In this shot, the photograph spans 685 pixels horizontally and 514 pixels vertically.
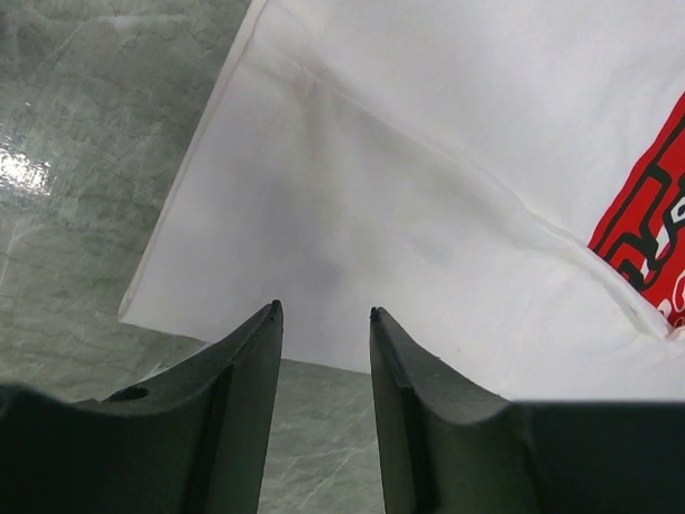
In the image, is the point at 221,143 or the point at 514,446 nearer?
the point at 514,446

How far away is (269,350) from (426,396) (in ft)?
0.192

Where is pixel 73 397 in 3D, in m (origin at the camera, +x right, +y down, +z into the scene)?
(-0.108, 0.056, 0.173)

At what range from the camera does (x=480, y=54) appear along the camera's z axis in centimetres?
18.1

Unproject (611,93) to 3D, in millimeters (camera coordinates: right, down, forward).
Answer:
(135, -82, 219)

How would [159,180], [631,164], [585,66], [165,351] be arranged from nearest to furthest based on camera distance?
[159,180] < [165,351] < [585,66] < [631,164]

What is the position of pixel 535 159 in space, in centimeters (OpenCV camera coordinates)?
(9.5, -4.8, 21.7)

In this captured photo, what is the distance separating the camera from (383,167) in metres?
0.186

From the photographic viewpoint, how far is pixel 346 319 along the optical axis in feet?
0.695

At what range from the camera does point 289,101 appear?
0.524 ft

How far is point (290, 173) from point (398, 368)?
0.337ft

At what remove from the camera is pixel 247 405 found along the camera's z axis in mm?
96

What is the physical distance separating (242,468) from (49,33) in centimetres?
13.0

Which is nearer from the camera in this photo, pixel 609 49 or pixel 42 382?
pixel 42 382

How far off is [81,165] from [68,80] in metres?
0.026

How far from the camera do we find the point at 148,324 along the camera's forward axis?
6.84 inches

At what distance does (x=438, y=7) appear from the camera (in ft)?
0.546

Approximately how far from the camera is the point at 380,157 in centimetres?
18.3

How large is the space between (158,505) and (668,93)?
0.292 meters

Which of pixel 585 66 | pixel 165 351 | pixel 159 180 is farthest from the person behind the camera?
pixel 585 66

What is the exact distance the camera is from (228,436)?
8.1 centimetres

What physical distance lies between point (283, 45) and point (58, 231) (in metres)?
0.099

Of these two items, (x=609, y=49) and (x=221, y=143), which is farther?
(x=609, y=49)
